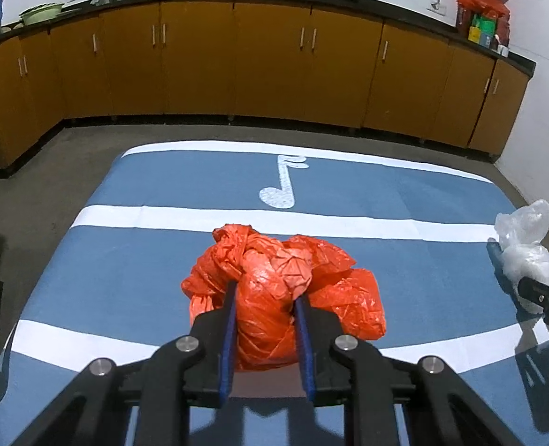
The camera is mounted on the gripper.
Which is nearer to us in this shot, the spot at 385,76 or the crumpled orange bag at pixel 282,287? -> crumpled orange bag at pixel 282,287
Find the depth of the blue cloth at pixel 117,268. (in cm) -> 19.9
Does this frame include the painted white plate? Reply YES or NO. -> NO
